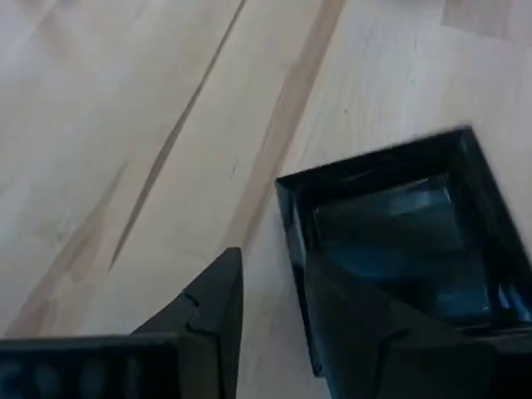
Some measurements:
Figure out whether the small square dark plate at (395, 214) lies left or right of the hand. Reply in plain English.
The lateral correction needed for the small square dark plate at (395, 214) is to the right.
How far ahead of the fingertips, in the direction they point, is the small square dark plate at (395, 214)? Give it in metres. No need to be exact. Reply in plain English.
Looking down the gripper's axis, the fingertips are behind the small square dark plate at (395, 214) by 0.02 metres.
